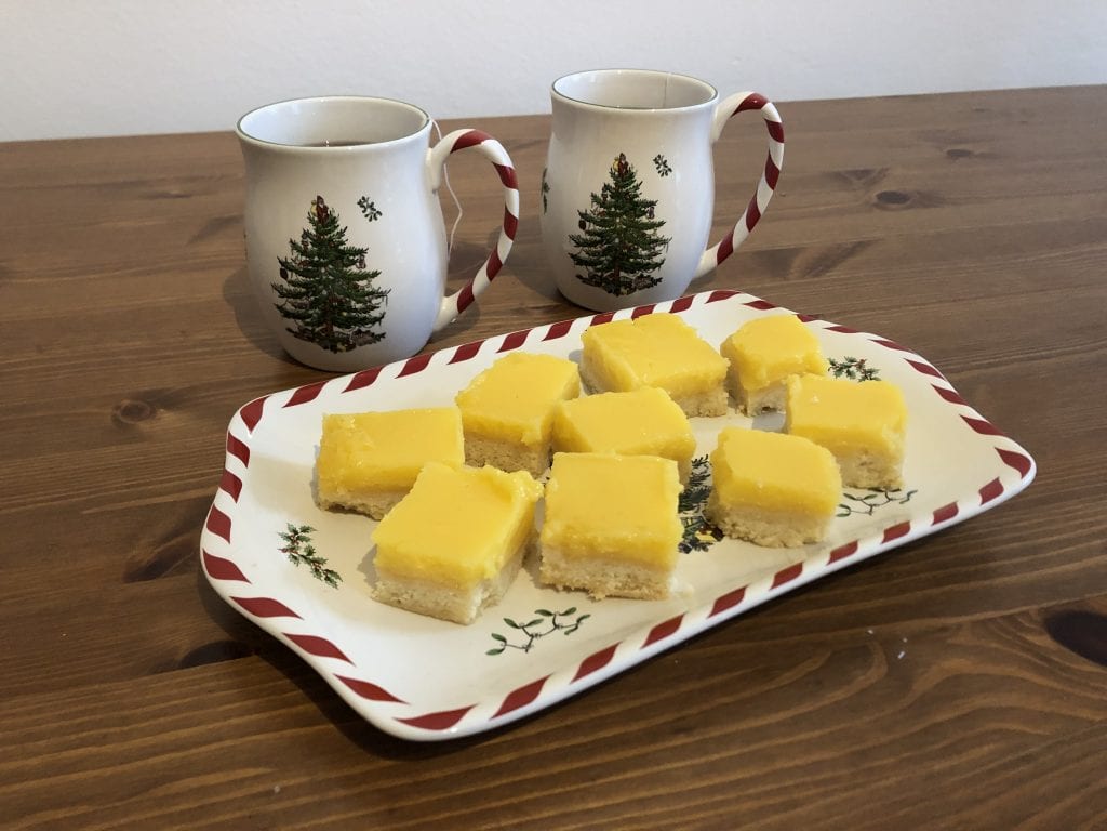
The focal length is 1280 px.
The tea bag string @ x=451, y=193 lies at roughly 642mm from the camera.
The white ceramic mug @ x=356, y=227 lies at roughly 507mm from the camera.
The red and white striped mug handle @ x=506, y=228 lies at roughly 552mm from the camera.
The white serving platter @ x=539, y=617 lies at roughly 426mm from the camera.
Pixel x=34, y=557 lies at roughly 445mm from the camera.
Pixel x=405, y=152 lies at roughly 507mm from the camera.
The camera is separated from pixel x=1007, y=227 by 692mm.
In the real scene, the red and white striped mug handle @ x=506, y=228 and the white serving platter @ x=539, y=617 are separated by 195mm, point to point.
